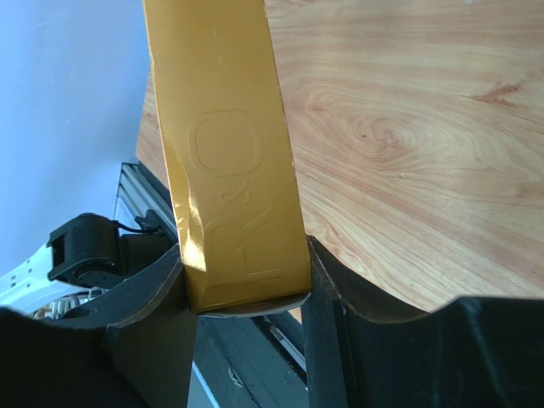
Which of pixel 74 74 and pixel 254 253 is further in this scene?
pixel 74 74

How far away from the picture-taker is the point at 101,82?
2.161 feet

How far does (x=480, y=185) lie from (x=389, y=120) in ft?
0.241

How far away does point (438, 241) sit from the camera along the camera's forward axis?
221 millimetres

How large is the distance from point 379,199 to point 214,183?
0.559 ft

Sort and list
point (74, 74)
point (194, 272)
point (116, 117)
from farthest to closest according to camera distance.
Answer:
1. point (116, 117)
2. point (74, 74)
3. point (194, 272)

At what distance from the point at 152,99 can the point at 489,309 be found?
0.660 metres

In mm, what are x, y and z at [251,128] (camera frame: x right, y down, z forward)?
(-7, -23, 113)

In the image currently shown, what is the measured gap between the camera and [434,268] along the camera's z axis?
222 millimetres

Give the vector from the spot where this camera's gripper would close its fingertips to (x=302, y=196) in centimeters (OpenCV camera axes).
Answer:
(3.6, -2.3, 16.6)

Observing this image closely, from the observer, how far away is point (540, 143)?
18.4 cm

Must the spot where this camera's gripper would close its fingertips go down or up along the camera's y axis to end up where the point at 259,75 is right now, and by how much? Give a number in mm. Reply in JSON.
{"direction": "up", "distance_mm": 57}

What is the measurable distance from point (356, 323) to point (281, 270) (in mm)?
44

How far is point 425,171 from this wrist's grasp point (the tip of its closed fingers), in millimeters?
136

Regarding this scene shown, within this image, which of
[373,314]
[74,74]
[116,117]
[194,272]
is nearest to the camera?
[373,314]

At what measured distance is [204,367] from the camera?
423 mm

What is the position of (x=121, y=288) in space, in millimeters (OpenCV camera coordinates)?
(-38, 21, 90)

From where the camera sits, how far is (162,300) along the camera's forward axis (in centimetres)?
8.8

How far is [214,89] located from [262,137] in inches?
0.85

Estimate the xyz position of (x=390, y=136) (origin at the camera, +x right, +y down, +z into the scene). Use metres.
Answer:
(0.079, -0.045, 0.250)

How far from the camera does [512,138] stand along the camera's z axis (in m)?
0.193

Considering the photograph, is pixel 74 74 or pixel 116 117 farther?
pixel 116 117

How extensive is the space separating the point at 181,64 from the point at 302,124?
0.215 meters

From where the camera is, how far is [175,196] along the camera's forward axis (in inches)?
4.32

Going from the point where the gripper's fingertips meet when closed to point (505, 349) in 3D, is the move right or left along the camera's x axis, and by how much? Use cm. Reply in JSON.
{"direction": "right", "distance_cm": 3.2}

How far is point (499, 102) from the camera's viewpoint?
19.9 cm

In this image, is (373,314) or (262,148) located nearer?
(373,314)
